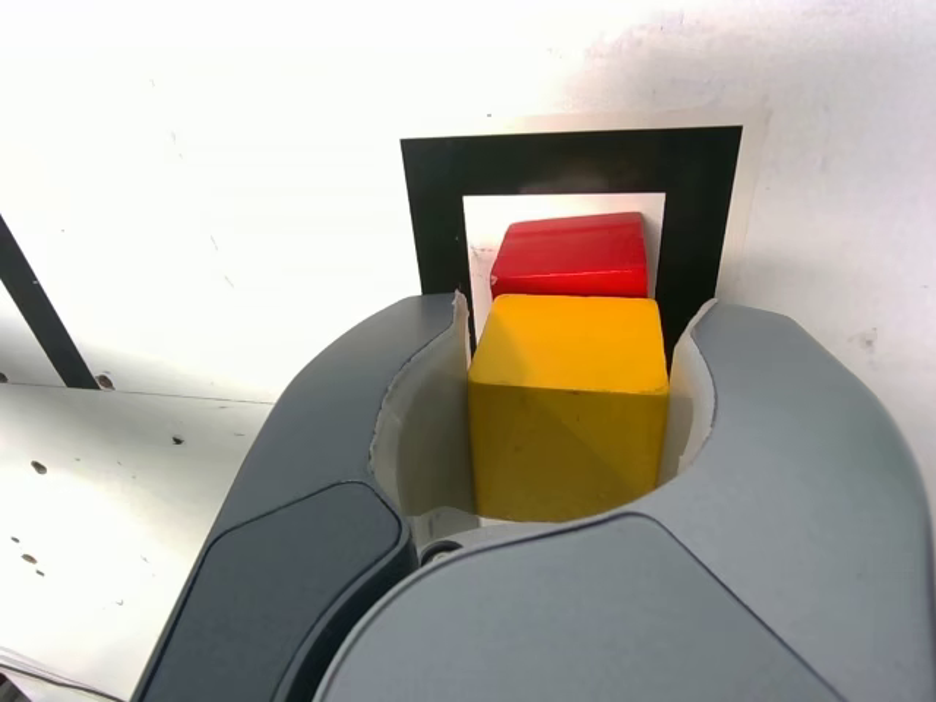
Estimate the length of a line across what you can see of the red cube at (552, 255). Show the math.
Actual size ≈ 4.1 cm
Edge pixels: (496, 255), (647, 255)
Size in pixels = 647 − 496 = 151 px
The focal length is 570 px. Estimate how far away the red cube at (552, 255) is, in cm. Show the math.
Distance from the camera = focal length × actual size / size in pixels = 570 × 4.1 / 151 = 15.5 cm
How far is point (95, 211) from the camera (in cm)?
21.4
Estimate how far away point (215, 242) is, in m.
0.210
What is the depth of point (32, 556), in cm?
38.9
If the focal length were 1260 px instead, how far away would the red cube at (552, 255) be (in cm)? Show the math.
Distance from the camera = focal length × actual size / size in pixels = 1260 × 4.1 / 151 = 34.2 cm
